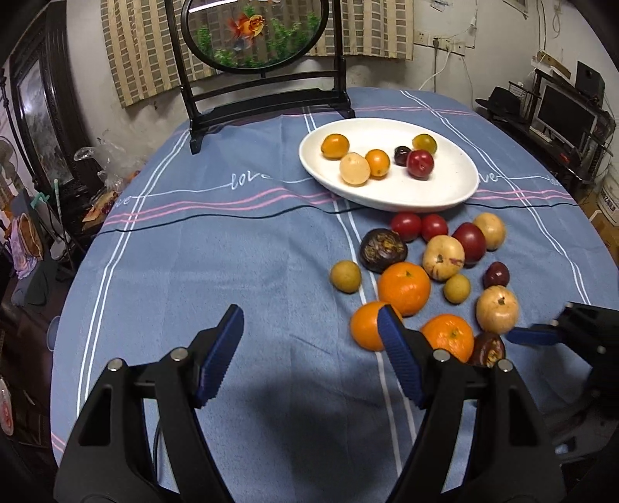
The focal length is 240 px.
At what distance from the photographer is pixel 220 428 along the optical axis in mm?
127

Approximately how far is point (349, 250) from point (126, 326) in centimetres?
24.6

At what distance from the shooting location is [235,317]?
103 millimetres

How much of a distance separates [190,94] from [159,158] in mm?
152

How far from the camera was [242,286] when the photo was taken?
21.0 cm

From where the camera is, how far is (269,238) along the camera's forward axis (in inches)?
9.67

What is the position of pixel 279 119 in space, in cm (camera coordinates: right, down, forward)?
(-6.6, -27.7, 46.9)

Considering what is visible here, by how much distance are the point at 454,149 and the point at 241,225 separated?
33.7cm

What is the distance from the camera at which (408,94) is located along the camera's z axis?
538 mm

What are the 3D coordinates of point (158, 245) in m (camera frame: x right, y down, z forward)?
(-0.185, 0.001, 0.249)

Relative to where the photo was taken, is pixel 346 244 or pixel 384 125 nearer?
pixel 346 244

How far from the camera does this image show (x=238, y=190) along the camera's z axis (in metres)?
0.304

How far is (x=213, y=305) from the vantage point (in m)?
0.199

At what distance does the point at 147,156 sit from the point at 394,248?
56.66 inches

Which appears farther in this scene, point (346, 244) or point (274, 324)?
point (346, 244)

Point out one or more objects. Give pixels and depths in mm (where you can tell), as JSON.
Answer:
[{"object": "thin black cable", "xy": [231, 216]}, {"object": "red plum", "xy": [419, 163], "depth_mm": 270}, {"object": "black stand", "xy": [267, 104], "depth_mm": 455}, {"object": "white oval plate", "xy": [456, 190], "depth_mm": 266}]

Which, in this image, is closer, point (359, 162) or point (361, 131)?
point (359, 162)

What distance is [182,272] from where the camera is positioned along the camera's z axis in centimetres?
22.4
